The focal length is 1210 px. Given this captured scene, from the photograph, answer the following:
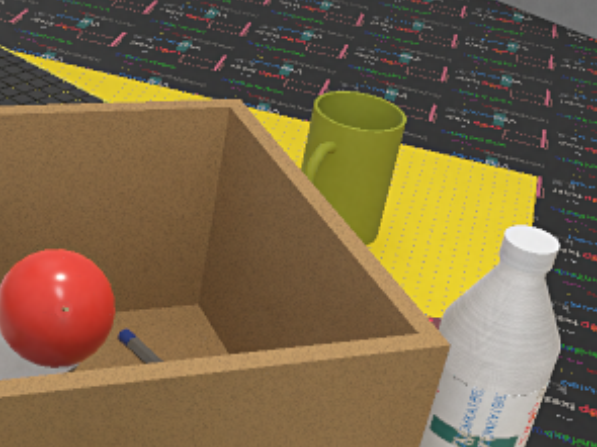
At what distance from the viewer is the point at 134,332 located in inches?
34.73

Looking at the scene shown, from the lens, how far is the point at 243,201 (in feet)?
2.749

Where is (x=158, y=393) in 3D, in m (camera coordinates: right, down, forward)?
(-0.067, 0.081, 0.571)

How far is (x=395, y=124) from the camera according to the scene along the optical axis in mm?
1052

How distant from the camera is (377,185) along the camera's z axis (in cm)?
103.0

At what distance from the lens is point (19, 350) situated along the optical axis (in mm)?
635

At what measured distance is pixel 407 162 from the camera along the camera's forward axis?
4.012 feet

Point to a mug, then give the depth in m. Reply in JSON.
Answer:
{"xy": [355, 156], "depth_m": 1.009}

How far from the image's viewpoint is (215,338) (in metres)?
0.894

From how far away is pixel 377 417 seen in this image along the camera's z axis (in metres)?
0.643

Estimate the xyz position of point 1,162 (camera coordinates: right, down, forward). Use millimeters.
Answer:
(-199, -41, 797)
